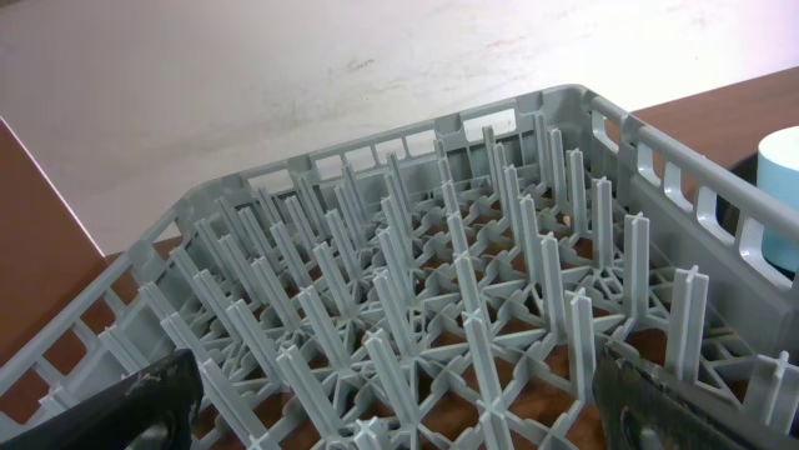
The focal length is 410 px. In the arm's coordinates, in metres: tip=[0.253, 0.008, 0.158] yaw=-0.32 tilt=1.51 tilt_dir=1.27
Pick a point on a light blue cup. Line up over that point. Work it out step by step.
Light blue cup: pixel (778, 149)
Spot straight below the gripper: below the picture
Error right in the picture ≈ 0.238 m
Error up in the picture ≈ 0.189 m
Picture right, in the arm's axes = (cos(yaw), sin(yaw)) = (cos(-0.32), sin(-0.32)) = (0.949, -0.315)
Picture up, in the arm's axes = (-sin(yaw), cos(yaw)) = (0.315, 0.949)
Move = error right × picture right + error up × picture up = 0.238 × (0.949, -0.315) + 0.189 × (0.315, 0.949) = (0.285, 0.104) m
New position = tip + move = (0.253, 0.008) + (0.285, 0.104) = (0.538, 0.112) m
Distance to move = √(0.285² + 0.104²) = 0.303 m
Lined up already (within 0.02 m)? 0.303 ≥ 0.02, so no
